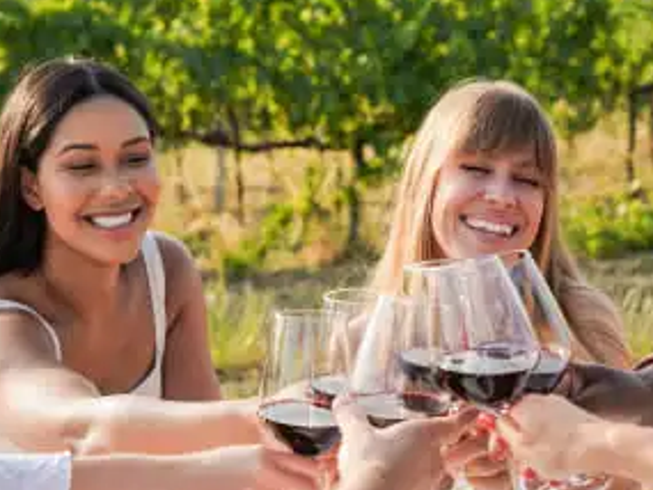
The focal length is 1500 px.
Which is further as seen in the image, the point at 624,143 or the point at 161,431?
the point at 624,143

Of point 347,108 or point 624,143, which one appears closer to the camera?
point 347,108

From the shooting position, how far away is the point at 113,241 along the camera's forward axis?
3.25 m

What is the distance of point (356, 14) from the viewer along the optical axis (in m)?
8.22

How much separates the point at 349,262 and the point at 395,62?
1.14 metres

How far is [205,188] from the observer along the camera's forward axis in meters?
9.30

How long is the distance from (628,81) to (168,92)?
9.82ft

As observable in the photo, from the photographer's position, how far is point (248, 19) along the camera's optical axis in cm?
815

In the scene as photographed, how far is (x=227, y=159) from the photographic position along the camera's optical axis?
1040 centimetres

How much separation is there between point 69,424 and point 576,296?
1.17 m

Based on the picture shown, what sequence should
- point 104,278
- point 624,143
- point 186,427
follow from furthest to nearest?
point 624,143 > point 104,278 > point 186,427

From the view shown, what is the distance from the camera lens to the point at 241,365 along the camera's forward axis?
6.25 metres

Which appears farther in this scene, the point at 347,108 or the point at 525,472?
the point at 347,108

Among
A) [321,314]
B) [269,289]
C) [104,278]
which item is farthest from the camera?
[269,289]

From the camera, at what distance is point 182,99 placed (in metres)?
8.34

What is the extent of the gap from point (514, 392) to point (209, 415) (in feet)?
2.70

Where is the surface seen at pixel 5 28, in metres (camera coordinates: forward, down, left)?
(7.75, -1.10, 1.63)

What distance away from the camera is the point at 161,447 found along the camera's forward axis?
107 inches

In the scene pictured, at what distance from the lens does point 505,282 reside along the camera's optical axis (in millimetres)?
1936

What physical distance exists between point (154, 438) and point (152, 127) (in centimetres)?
93

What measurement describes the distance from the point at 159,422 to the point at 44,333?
474 millimetres

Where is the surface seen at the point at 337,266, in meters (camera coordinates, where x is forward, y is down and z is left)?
(8.35, 0.12, -0.06)

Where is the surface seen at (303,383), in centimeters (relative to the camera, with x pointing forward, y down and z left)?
(187, 17, 3)
